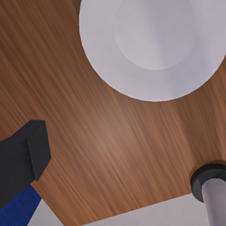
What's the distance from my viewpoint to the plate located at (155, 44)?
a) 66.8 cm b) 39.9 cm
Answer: b) 39.9 cm
